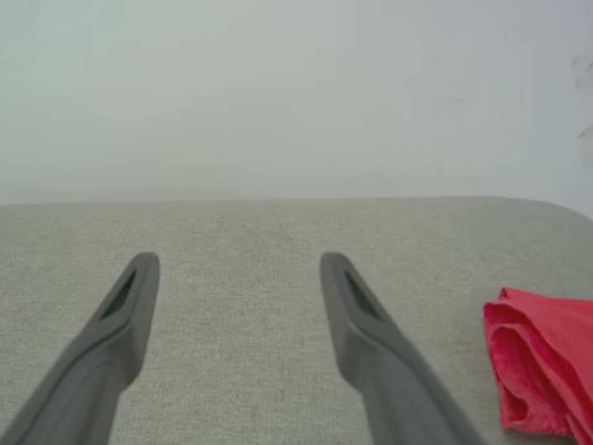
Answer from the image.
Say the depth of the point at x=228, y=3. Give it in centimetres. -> About 53.1 centimetres.
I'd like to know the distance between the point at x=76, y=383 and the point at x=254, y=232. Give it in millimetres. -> The distance is about 346 millimetres.
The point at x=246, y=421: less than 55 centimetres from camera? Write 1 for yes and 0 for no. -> 1
